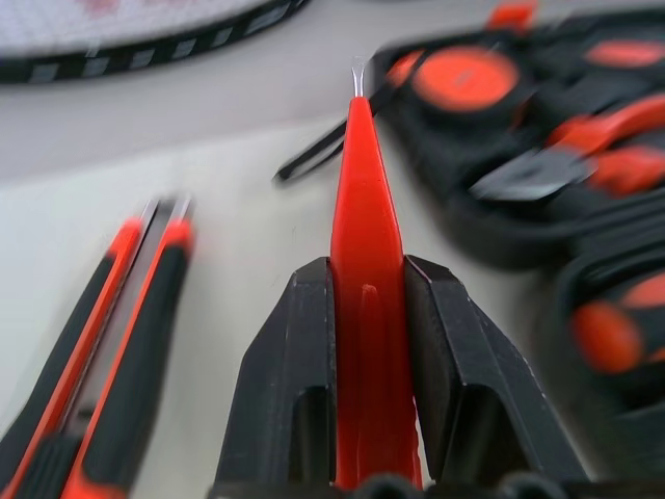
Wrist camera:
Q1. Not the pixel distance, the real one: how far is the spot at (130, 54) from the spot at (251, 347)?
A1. My estimate is 247 millimeters.

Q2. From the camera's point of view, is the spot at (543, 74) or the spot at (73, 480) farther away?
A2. That would be the spot at (543, 74).

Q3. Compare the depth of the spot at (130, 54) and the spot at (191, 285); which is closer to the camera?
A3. The spot at (191, 285) sits closer.

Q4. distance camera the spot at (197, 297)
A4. Roughly 160 millimeters from the viewpoint.

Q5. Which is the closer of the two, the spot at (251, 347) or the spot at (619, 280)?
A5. Looks like the spot at (251, 347).

